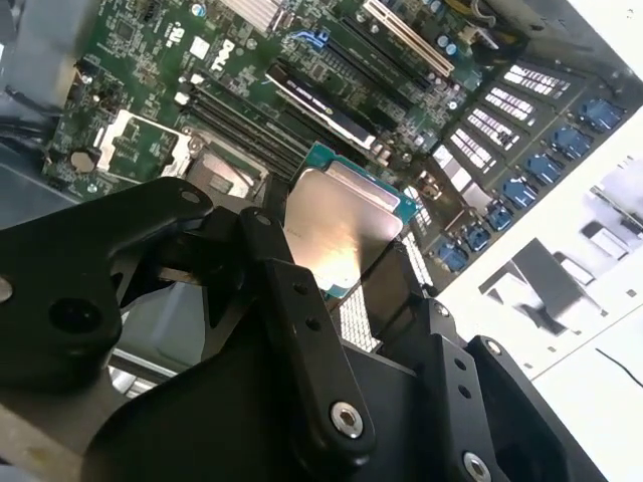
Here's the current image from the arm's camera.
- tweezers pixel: no tweezers visible
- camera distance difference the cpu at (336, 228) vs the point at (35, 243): 3.0 in
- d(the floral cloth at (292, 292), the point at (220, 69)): floral cloth not found
